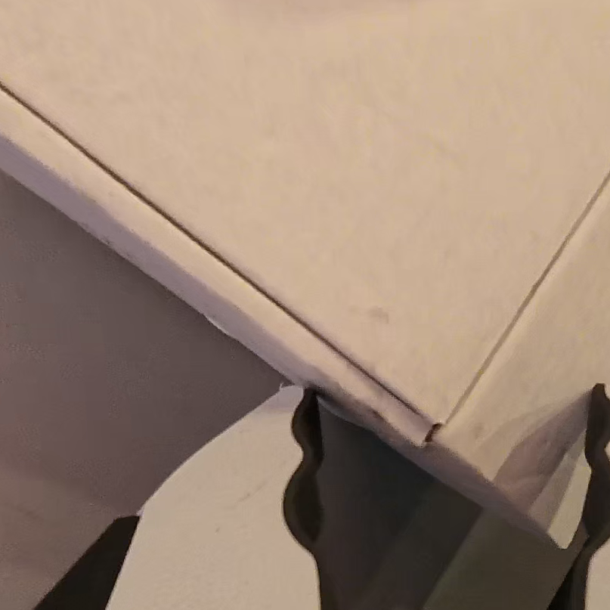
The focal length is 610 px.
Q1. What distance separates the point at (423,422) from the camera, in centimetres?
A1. 11cm.

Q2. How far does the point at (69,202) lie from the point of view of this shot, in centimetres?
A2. 11cm.

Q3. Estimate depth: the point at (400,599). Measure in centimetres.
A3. 16cm.

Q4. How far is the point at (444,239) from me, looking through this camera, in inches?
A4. 4in.

